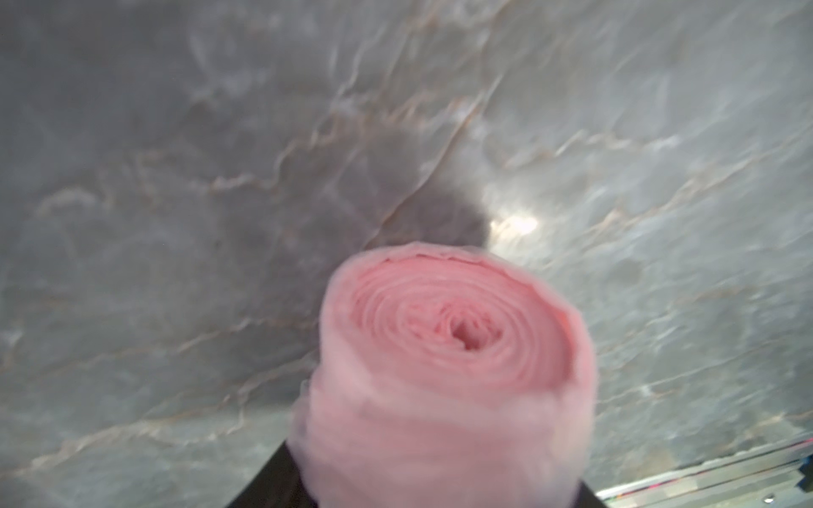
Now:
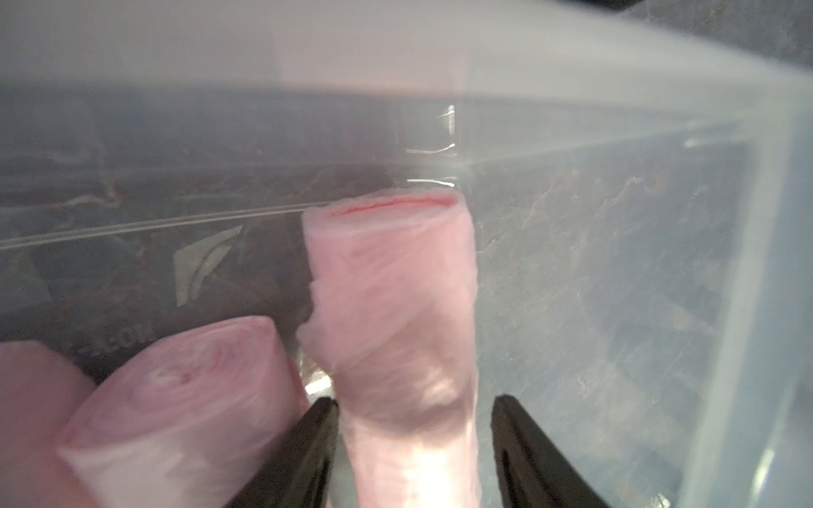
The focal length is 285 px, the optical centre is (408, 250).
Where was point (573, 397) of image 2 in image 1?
out of view
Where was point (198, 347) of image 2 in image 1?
moved
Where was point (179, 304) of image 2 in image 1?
out of view
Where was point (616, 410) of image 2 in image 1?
out of view
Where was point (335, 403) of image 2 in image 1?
moved
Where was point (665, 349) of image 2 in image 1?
out of view
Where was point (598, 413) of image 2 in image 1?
out of view
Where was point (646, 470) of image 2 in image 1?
out of view
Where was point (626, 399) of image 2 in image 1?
out of view
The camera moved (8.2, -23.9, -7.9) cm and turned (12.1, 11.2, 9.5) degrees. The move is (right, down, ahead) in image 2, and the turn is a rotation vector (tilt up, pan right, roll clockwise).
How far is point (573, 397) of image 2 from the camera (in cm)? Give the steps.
Match in image 1: out of view, so can't triangulate
Estimated depth ≈ 19.9 cm
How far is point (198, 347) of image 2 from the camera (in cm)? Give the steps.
Match in image 1: it moved, so can't triangulate
Estimated depth ≈ 8.6 cm
